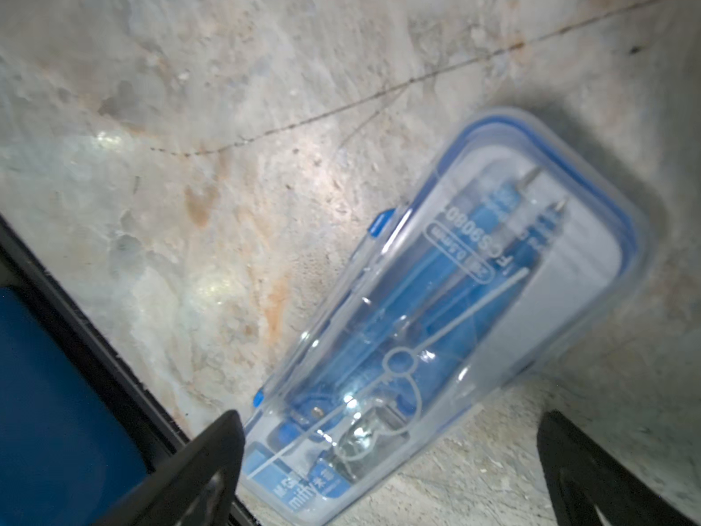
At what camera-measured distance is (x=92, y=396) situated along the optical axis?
17.1 centimetres

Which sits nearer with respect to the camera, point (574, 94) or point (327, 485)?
point (574, 94)

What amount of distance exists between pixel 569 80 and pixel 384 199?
0.051 metres

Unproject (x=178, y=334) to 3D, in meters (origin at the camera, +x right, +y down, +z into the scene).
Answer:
(-0.072, 0.028, 0.139)

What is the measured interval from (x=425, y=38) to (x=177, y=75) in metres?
0.077

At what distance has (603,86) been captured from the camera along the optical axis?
0.199 ft

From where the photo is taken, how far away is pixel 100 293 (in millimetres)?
150

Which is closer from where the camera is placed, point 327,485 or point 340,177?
point 340,177

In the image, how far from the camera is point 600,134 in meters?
0.064

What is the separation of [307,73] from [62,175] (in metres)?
0.114

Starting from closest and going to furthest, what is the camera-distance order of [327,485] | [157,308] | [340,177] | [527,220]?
[527,220] → [340,177] → [327,485] → [157,308]

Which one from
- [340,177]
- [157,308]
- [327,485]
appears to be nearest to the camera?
[340,177]

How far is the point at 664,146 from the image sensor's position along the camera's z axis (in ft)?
0.196

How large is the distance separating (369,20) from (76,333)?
18.7 centimetres

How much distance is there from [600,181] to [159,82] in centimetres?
12.9

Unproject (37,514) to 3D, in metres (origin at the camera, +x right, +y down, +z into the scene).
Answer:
(-0.130, 0.098, 0.145)

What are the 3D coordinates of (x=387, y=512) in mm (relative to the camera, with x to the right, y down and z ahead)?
(17, 101, 131)

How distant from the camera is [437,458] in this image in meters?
0.111

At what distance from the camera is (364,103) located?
0.081 meters

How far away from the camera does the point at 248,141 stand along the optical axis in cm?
9.7

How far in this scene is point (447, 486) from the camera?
0.375 ft

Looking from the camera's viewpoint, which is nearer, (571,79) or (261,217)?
(571,79)

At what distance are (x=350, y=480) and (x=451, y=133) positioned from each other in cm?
11.1
